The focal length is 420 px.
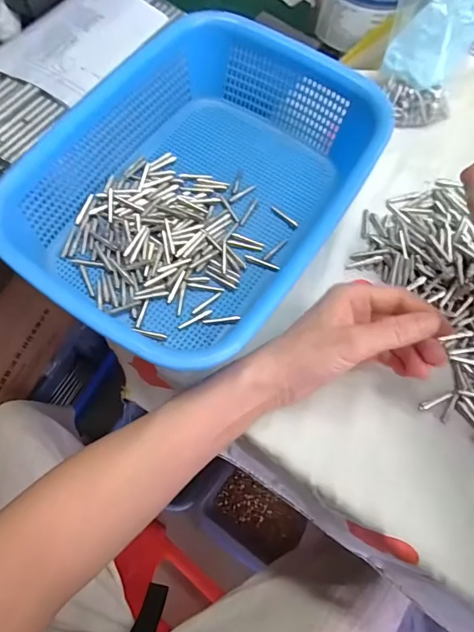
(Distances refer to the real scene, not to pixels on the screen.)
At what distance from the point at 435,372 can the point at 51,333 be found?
67.5 cm

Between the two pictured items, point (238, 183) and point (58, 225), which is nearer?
point (58, 225)

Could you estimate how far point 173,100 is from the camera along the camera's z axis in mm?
397

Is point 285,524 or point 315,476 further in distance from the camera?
point 285,524

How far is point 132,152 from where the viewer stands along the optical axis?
386mm

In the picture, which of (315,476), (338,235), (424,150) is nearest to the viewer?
(315,476)

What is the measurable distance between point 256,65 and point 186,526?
2.644ft

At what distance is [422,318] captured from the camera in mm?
268

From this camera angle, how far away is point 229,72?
40.1 centimetres

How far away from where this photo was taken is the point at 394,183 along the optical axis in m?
0.407

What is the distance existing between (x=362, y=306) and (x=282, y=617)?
0.389 meters

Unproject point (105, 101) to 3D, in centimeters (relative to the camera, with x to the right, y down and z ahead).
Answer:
(-10.4, -16.7, 33.5)

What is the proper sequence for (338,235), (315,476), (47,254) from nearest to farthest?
(315,476), (47,254), (338,235)

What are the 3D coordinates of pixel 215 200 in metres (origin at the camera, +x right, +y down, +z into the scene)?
(-0.020, -0.100, 0.378)

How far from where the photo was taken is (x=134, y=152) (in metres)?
0.388

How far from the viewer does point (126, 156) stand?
1.251 feet

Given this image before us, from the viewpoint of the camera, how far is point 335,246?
1.234 feet

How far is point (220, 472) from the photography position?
86.4cm

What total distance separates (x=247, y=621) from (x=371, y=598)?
5.80 inches

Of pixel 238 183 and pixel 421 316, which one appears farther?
pixel 238 183

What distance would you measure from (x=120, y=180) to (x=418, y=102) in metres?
0.286

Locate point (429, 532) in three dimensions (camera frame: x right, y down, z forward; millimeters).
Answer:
(131, 149, 294)

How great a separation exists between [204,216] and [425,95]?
241 mm
